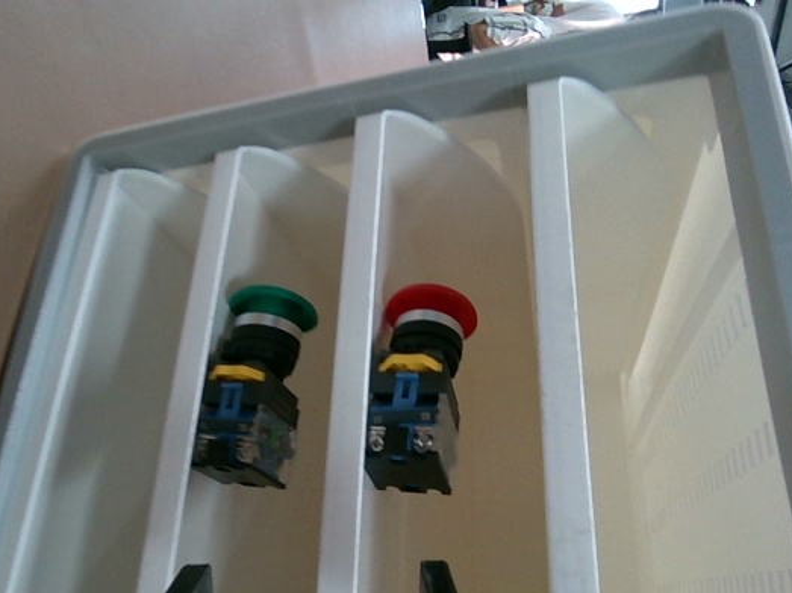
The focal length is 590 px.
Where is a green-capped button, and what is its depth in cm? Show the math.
Location: (256, 298)
Edge pixels: (231, 295), (317, 315)
Span in pixels = √((317 − 231)² + (315 − 295)²) = 88 px
True span ≈ 3.5 cm
Distance = focal length × true span / span in pixels = 590 × 3.5 / 88 = 23.5 cm
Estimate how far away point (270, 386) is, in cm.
22.0
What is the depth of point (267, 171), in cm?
25.4
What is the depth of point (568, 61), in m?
0.209
